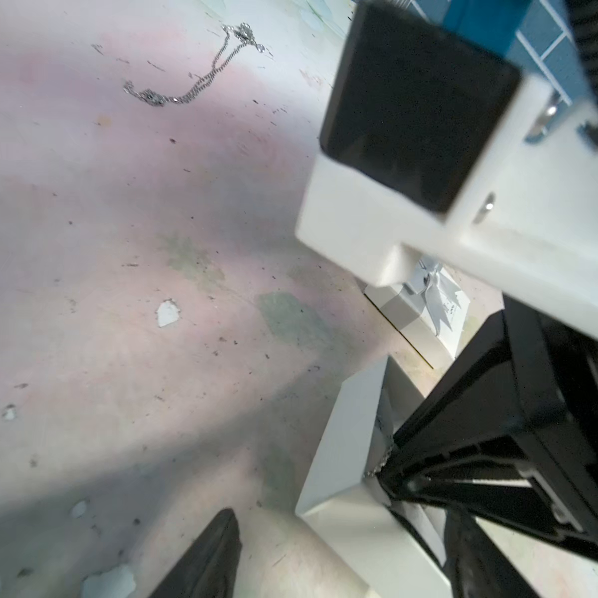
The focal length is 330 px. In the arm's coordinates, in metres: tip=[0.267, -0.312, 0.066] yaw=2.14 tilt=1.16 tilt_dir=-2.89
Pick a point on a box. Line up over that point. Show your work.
Box: at (346, 507)
Where the gripper would land: (263, 525)
Gap right in the image: about 0.017 m
Gap up in the image: about 0.004 m
Image right, in the arm's axes = (cos(yaw), sin(yaw)) = (cos(2.14), sin(2.14)) = (-0.539, 0.842)
Image up, in the arm's axes = (-sin(yaw), cos(yaw)) = (-0.842, -0.539)
Move = gap right * image right + gap up * image up = 0.017 * (-0.539, 0.842) + 0.004 * (-0.842, -0.539) = (-0.013, 0.012) m
Target = tip + move = (0.267, -0.312) + (-0.013, 0.012) = (0.254, -0.300) m
Distance to move = sqrt((-0.013)^2 + 0.012^2) = 0.018 m
Lined up already (within 0.02 m)? 0.018 < 0.02, so yes
